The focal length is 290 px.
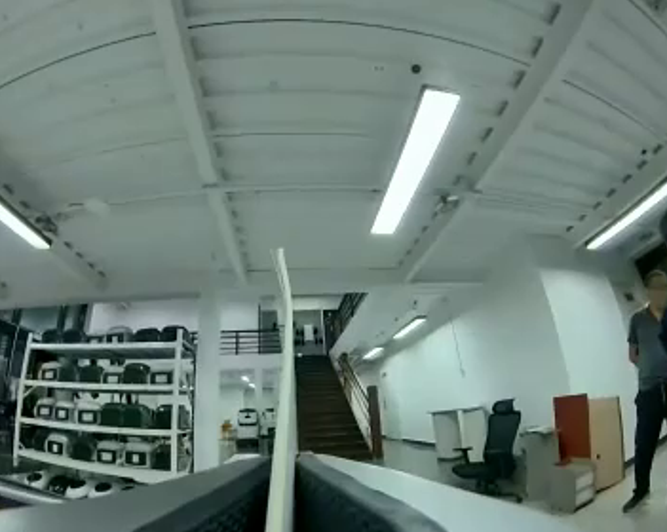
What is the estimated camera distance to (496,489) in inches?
91.57

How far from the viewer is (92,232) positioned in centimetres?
232.0

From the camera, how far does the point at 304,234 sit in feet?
9.68

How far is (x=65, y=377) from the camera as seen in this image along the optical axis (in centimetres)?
222.8

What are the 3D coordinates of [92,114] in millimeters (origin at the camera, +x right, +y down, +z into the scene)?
(-1484, -1039, 1392)

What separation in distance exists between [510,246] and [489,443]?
233.8cm

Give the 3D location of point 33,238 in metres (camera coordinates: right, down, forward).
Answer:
(-2.537, -0.351, 1.715)

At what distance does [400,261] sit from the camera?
3636mm

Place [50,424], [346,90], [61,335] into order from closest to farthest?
[346,90], [50,424], [61,335]

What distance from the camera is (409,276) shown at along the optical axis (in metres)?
3.51

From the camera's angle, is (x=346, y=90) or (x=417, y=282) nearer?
(x=346, y=90)

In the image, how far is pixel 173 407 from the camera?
7.053 feet

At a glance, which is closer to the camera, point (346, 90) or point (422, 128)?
point (422, 128)

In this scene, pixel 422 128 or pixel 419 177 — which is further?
pixel 419 177

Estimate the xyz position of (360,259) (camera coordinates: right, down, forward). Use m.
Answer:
(0.322, -0.084, 3.497)

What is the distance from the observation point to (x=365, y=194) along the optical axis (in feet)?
8.30

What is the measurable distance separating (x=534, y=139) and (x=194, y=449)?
165.64 inches

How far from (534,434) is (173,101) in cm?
408.3

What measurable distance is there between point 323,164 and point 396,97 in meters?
0.71

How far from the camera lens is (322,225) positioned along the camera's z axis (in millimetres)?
2834

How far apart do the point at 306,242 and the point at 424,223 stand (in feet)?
4.07

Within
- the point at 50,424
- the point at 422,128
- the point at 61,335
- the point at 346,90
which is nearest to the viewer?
the point at 422,128

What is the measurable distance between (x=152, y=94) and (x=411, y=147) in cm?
153.4
